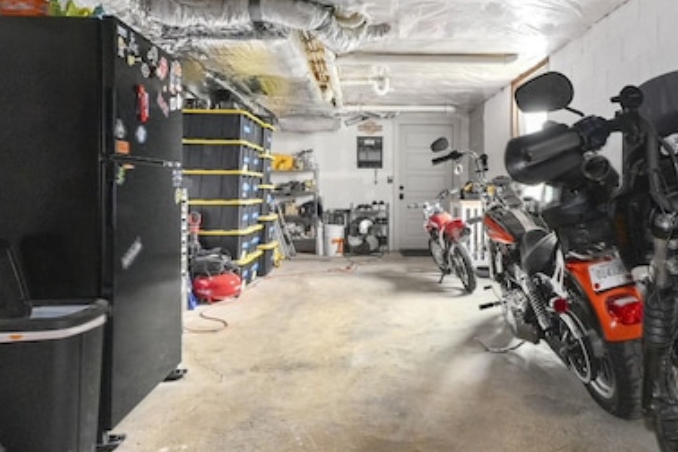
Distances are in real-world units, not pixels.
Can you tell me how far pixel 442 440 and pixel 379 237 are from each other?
5299 mm

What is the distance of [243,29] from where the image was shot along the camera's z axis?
316cm

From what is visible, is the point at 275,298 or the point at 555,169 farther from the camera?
the point at 275,298

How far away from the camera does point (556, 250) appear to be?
1963 millimetres

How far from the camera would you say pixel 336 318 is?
3.49 metres

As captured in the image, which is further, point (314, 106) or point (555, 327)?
point (314, 106)

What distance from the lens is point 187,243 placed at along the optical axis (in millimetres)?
4028

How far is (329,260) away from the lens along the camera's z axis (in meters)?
6.51

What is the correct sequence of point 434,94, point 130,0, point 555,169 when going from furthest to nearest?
point 434,94, point 130,0, point 555,169

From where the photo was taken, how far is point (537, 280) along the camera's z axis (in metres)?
2.10

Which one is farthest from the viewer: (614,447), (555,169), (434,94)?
(434,94)

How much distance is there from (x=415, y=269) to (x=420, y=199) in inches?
82.2

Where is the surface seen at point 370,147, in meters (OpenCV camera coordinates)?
(0.55, -1.27, 7.39)

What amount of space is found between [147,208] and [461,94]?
4.90 meters

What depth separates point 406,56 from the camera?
4.37 meters

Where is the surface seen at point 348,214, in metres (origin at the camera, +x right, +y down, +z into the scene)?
(0.20, -0.19, 7.26)

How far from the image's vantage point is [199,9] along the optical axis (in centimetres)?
294

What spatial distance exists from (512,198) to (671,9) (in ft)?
4.51

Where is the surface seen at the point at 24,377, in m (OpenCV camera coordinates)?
(-0.93, 0.45, 1.54)

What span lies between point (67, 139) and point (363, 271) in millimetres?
4044

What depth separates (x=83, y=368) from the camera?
1606mm

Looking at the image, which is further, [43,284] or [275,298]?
[275,298]

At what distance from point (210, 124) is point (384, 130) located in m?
3.43
